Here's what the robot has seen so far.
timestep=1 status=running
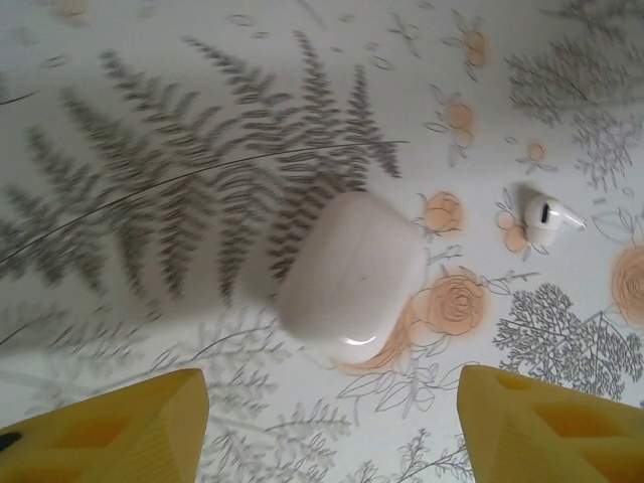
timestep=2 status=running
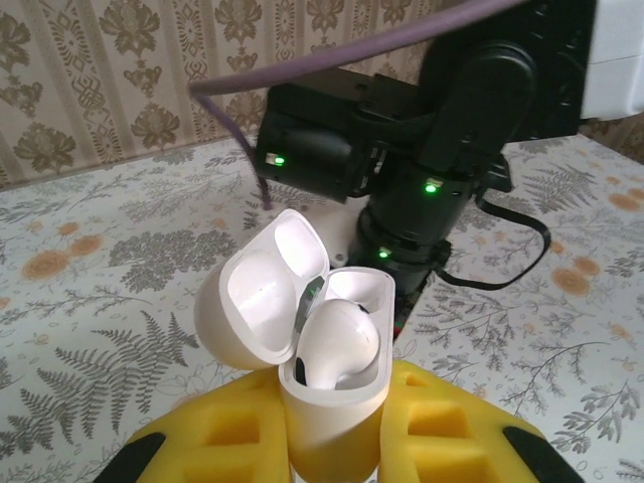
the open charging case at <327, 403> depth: 65 millimeters
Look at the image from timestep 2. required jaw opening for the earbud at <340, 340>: 15 millimeters
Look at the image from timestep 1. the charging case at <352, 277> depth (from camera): 138 millimeters
